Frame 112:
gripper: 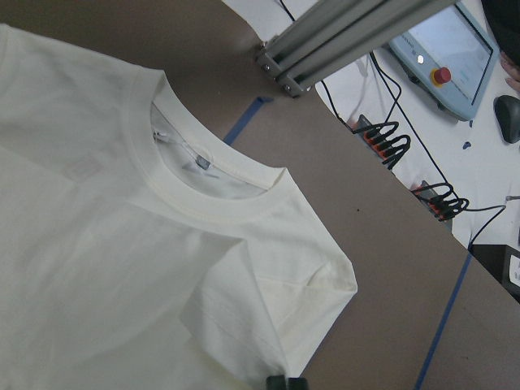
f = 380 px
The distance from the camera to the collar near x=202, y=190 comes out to 39 centimetres.
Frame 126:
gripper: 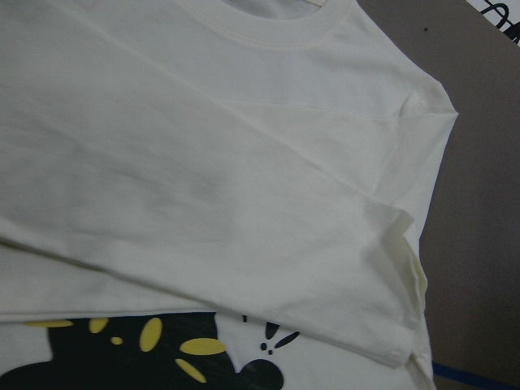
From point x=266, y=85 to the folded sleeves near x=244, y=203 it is 10 centimetres.
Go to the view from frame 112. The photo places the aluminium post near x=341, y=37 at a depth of 35 centimetres.
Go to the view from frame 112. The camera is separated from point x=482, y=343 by 55 centimetres.
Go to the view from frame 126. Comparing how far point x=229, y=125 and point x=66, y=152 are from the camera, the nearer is point x=66, y=152.
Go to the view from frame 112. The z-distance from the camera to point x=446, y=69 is 70 centimetres.
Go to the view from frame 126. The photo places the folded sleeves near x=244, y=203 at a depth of 27 centimetres.
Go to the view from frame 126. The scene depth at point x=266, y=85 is 29 centimetres.
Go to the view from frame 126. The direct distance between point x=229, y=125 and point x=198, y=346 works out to 15 centimetres.
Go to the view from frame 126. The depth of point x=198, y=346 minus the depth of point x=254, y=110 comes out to -5 centimetres.
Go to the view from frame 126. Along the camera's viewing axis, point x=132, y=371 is 22 centimetres out.
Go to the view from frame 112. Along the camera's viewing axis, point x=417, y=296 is 51 centimetres out.
